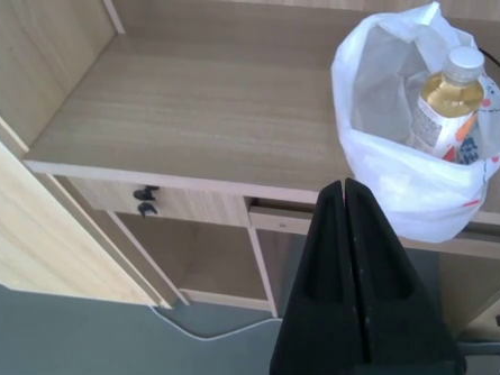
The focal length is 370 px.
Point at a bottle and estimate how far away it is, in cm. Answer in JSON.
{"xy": [453, 91], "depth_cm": 41.4}
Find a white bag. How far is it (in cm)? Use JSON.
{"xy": [430, 190], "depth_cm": 43.6}
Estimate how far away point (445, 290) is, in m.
1.14
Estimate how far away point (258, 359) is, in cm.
107.0
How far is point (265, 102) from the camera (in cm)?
61.6
